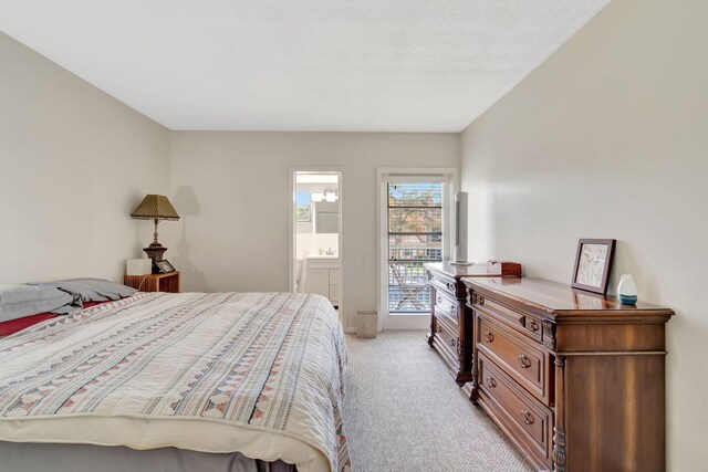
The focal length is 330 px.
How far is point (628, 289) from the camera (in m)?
1.528
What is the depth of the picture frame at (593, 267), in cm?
184.9
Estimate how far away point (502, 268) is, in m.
2.650
